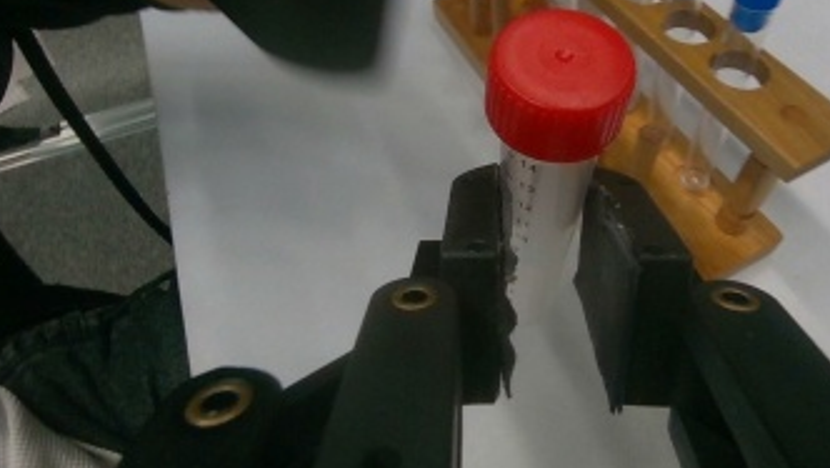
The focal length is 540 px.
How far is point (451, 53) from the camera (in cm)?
34.5
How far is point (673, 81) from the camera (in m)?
0.233
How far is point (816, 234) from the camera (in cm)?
26.2
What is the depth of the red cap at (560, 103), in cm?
6.5
